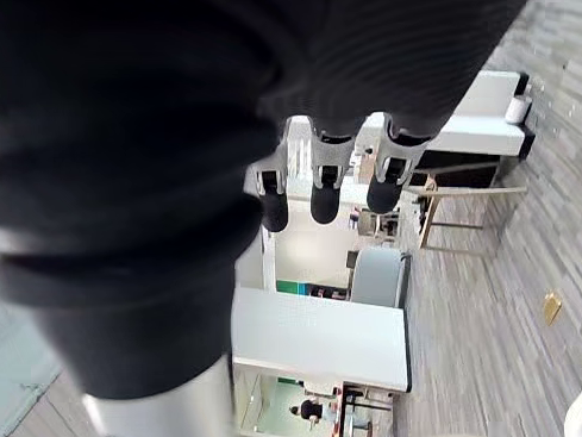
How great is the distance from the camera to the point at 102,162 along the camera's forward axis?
0.048 metres

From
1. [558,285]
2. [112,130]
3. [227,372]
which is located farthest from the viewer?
[558,285]

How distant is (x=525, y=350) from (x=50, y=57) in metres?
1.856

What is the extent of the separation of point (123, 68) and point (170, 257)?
0.027m

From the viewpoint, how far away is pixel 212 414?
77mm

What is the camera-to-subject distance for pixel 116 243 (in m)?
0.055

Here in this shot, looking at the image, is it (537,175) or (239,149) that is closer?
(239,149)

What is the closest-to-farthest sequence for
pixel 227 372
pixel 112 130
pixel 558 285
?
1. pixel 112 130
2. pixel 227 372
3. pixel 558 285

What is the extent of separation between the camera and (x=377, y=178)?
0.154 meters

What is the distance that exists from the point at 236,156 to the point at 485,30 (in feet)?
0.163

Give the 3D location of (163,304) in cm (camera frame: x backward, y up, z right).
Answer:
(-6.0, -1.4, -2.1)

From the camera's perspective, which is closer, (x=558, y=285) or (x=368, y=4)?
(x=368, y=4)

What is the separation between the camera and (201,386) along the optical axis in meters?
0.072

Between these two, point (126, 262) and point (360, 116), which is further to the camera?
point (360, 116)

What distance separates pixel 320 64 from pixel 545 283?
1.695 metres

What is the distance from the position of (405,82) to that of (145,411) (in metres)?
0.082

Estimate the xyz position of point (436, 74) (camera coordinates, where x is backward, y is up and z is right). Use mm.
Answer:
(-73, 28, 29)

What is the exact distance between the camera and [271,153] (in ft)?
0.223

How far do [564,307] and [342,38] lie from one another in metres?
1.576

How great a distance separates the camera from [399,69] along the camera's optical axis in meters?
0.071

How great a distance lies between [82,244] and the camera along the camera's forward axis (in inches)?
2.11

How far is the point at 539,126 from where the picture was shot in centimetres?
161.7

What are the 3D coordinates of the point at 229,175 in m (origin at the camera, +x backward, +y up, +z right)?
(-0.060, 0.007, -0.010)
